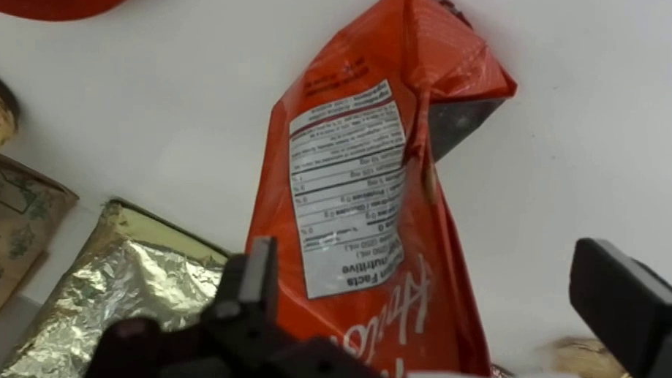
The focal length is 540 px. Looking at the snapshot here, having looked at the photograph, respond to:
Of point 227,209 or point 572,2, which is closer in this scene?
point 572,2

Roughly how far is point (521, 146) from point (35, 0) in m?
0.26

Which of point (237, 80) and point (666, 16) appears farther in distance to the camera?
point (237, 80)

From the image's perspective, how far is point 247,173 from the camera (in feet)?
1.20

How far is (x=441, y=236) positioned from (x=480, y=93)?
69mm

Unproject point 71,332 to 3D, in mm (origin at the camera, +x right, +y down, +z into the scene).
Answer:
(-212, 115, 422)

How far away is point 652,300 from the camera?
12.8 cm

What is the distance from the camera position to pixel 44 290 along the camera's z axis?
475mm

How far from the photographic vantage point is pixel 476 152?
0.27 metres

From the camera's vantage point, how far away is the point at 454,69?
187 mm

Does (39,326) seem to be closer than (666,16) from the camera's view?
No

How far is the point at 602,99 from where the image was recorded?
223 mm

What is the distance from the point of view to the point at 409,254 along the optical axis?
0.549 feet

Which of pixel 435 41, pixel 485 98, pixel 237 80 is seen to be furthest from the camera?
pixel 237 80

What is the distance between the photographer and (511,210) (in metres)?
0.29

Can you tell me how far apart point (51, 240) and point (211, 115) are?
270 mm

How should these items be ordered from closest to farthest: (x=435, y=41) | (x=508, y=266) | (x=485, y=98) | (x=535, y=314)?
(x=435, y=41), (x=485, y=98), (x=508, y=266), (x=535, y=314)

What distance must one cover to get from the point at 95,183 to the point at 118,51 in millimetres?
190

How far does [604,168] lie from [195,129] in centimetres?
23.6

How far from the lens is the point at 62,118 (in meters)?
0.40

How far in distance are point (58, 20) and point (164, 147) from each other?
118 mm

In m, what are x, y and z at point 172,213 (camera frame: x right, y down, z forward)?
(-0.140, 0.021, 0.455)

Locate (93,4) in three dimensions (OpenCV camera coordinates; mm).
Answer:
(-121, -92, 266)
